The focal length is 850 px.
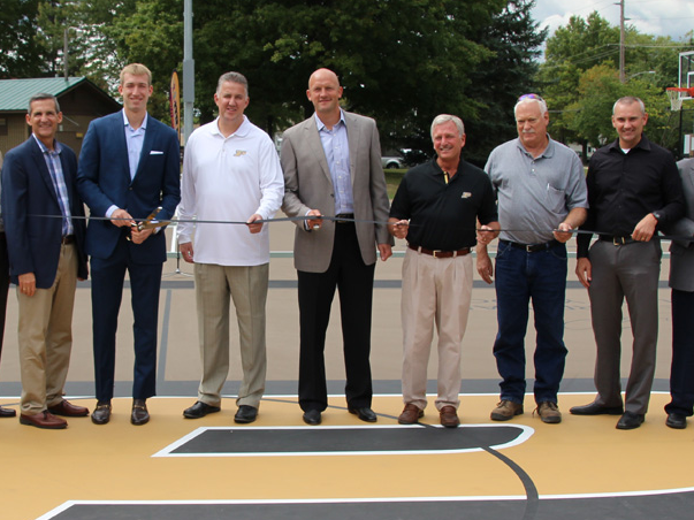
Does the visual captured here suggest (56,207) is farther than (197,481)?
Yes

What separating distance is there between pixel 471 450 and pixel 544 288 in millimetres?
1198

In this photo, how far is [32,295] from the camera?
16.7ft

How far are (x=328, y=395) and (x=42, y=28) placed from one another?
166 ft

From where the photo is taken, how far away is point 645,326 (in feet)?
17.7

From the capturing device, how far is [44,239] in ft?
16.6

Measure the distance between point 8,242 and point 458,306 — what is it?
2.78 metres

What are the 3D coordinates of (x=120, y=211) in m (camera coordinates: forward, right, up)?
(5.02, -1.36, 0.29)

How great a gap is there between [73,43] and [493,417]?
42.4 meters

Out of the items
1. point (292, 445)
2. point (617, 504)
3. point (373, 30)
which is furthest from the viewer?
point (373, 30)

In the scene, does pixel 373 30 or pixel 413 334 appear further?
pixel 373 30

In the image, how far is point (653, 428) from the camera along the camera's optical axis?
17.8 feet

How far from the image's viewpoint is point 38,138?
5.13 m

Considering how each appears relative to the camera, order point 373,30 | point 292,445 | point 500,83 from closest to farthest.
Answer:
point 292,445
point 373,30
point 500,83

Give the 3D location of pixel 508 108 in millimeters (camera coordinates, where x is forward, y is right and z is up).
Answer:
(34699, 6479, 6146)

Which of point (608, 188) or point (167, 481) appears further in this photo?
point (608, 188)

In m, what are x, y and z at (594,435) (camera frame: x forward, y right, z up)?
(5.24, 1.47, -1.04)

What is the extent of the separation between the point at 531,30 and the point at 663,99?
19.4 m

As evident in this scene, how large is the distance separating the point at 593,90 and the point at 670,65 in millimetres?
27357

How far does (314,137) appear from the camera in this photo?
5.44 meters

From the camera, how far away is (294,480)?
172 inches

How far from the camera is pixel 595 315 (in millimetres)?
5541

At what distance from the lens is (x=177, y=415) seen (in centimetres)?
552
